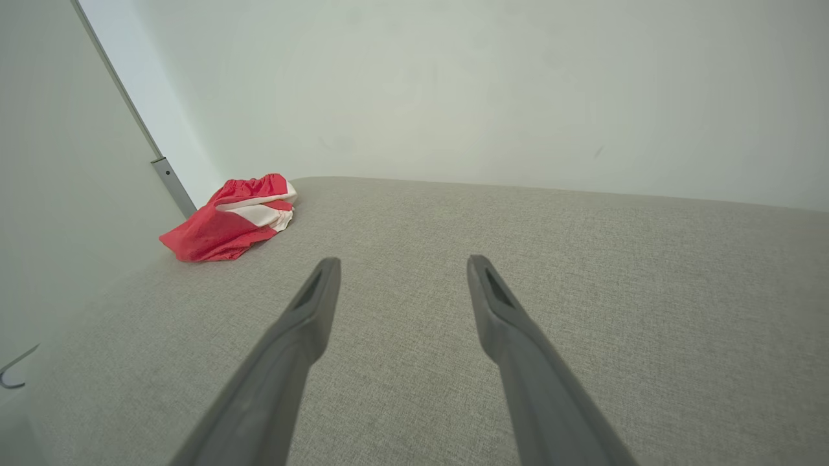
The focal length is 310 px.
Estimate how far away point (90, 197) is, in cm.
80.3
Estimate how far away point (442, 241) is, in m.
0.31
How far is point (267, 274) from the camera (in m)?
0.33
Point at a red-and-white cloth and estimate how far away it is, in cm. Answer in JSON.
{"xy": [246, 214], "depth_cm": 37.4}
